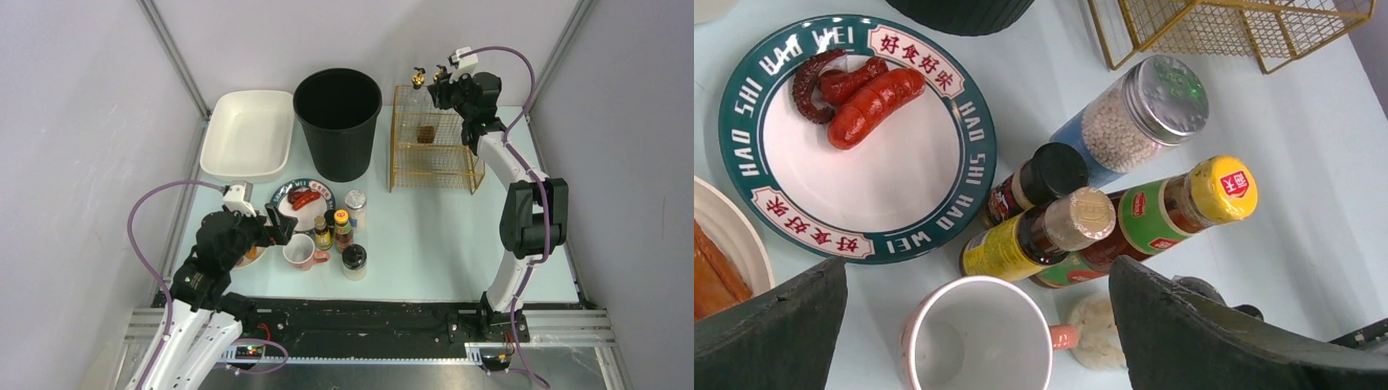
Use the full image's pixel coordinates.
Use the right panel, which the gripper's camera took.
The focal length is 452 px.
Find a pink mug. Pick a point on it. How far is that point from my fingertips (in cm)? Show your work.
Where the fingertips would meet: at (977, 267), depth ~ 14.9 cm
Pink mug: at (980, 356), depth ~ 30.2 cm
Forward = object depth - fingertip depth = 30.2 - 14.9 = 15.3 cm
Right of the fingertips ~ 0.0 cm
Down from the fingertips ~ 7.9 cm
Distance = sqrt(forward**2 + right**2 + down**2) = sqrt(15.3**2 + 0.0**2 + 7.9**2) = 17.2 cm
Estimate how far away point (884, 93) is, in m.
0.334
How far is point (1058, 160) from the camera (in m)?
0.285
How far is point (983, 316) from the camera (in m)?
0.286
